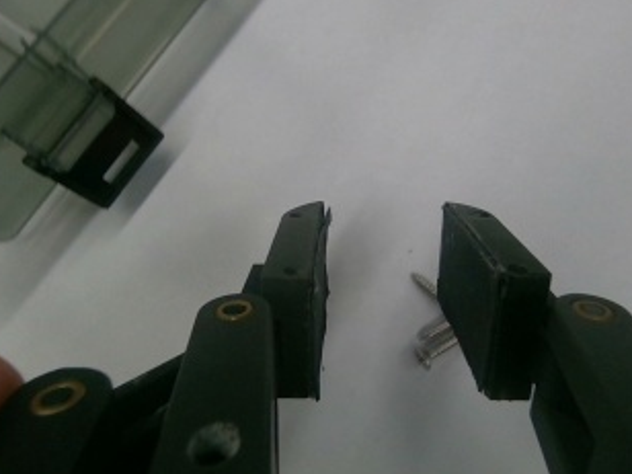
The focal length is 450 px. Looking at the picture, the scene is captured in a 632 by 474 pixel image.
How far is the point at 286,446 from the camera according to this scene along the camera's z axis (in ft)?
0.418

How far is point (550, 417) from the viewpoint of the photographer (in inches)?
2.66

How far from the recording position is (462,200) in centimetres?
13.8

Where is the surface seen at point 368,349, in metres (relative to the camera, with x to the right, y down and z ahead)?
(0.016, 0.033, 0.131)

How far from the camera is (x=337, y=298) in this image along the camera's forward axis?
133 millimetres

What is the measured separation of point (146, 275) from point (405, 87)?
0.099m

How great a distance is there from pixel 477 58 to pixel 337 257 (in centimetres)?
8.1

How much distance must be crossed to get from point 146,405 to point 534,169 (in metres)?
0.128

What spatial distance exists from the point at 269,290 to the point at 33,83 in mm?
71

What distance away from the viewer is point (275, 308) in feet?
0.245

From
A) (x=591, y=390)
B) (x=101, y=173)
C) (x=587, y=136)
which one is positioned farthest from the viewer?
(x=587, y=136)

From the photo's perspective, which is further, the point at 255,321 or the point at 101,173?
the point at 101,173

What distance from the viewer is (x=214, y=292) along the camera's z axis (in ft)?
0.435

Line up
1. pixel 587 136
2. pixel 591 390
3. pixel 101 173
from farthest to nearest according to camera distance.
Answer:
1. pixel 587 136
2. pixel 101 173
3. pixel 591 390

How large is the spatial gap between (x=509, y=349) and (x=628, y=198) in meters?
0.098

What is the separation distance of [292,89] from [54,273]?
0.090 metres

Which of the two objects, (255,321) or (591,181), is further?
(591,181)

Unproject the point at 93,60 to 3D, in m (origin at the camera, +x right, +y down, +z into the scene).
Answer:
(-0.053, -0.042, 0.109)

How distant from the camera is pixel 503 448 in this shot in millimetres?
128

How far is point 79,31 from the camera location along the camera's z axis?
100 millimetres

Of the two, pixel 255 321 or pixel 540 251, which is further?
pixel 540 251

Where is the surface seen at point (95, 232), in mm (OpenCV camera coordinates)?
(-65, -1, 134)

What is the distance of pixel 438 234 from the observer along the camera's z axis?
0.446ft
